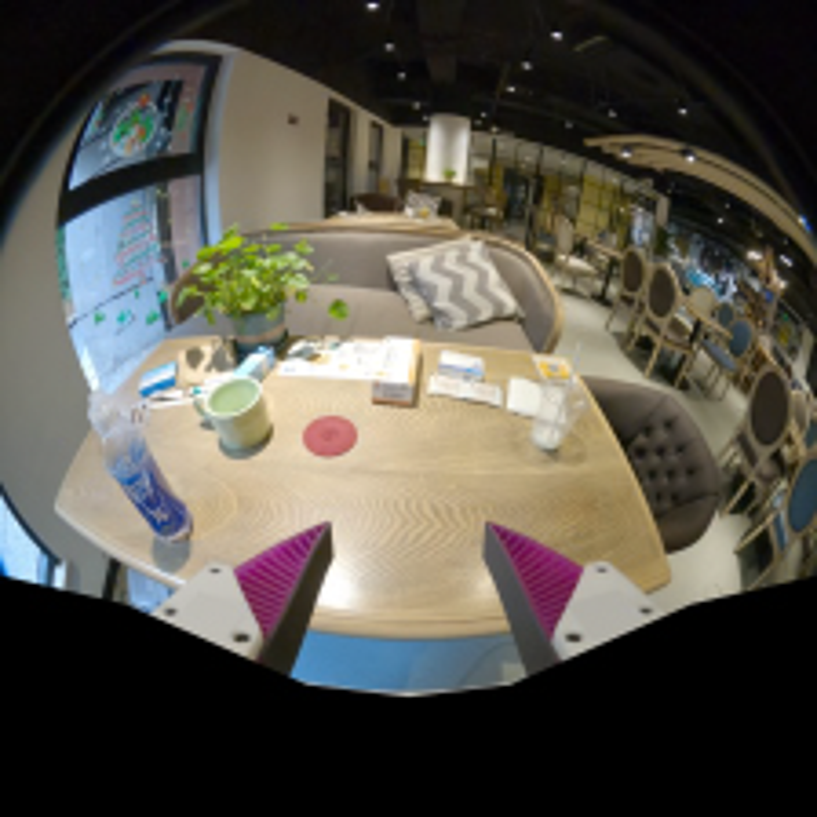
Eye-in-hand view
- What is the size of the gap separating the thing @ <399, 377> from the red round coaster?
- approximately 6.2 cm
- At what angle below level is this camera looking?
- approximately 42 degrees
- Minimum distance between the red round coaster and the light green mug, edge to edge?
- approximately 5.8 cm
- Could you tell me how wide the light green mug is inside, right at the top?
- approximately 9.3 cm
